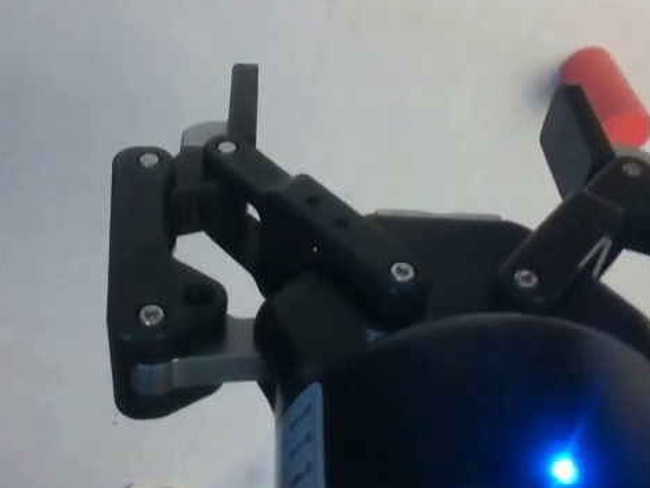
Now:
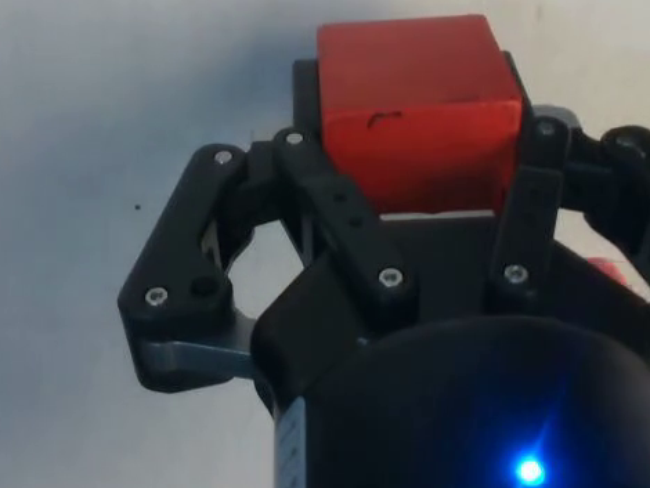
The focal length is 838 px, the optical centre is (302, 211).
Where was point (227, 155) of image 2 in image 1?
moved
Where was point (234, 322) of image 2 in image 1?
on the gripper
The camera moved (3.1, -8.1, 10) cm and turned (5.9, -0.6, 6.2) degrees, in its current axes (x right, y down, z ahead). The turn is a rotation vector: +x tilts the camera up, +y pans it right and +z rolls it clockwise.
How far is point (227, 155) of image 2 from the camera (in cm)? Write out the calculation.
Same point in image 1: it moved, so can't triangulate
Depth by eye ≈ 18.6 cm
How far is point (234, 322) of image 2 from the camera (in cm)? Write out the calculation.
Same point in image 1: it moves with the camera, so can't triangulate
Depth by eye ≈ 15.2 cm
